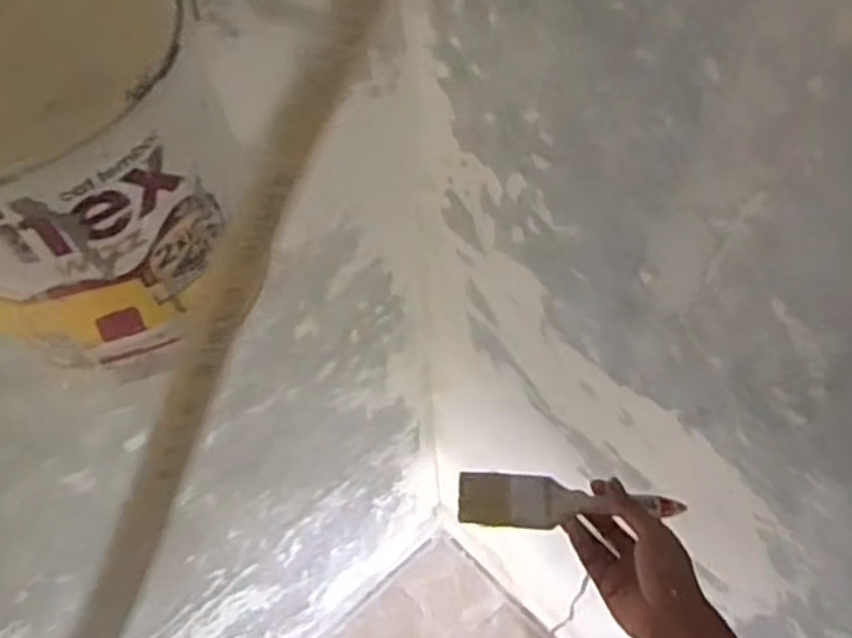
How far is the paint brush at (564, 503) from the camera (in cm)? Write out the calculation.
Edge pixels: (456, 497), (685, 511)
True size across the view ≈ 18.4 cm
Size in pixels = √((685 - 456)² + (511 - 497)²) = 229 px
Focal length ≈ 850 px
Depth = focal length · true size / size in pixels = 850 · 18.4 / 229 = 68.3 cm
